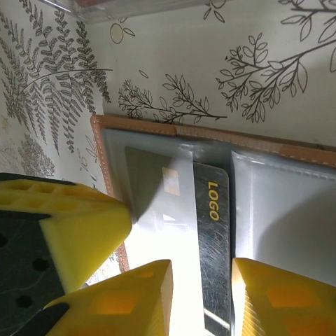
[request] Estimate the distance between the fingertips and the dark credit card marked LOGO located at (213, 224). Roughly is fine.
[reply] Looks like 2cm.
